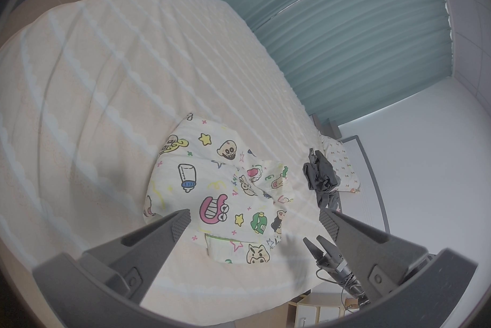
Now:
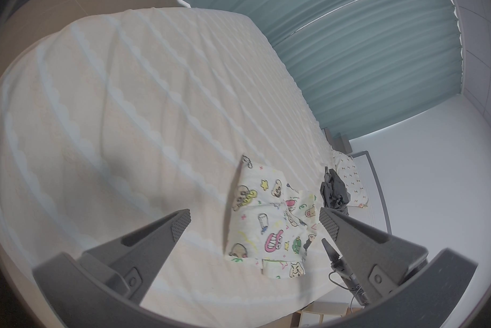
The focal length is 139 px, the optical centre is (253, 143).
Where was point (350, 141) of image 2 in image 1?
[339, 126]
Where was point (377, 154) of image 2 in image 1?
[369, 140]
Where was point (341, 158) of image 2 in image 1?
[330, 143]
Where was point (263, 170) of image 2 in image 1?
[206, 125]
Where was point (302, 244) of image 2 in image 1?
[269, 222]
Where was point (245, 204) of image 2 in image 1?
[167, 151]
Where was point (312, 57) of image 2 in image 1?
[295, 40]
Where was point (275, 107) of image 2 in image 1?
[244, 79]
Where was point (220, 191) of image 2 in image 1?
[151, 143]
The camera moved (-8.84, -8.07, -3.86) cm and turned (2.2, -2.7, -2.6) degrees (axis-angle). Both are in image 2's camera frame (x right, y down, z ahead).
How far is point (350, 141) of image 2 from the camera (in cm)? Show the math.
Match in image 1: (339, 126)
Lens distortion: too large to triangulate
Depth ≈ 185.8 cm
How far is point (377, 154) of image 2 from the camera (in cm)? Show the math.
Match in image 1: (369, 140)
Lens distortion: too large to triangulate
Depth ≈ 142.6 cm
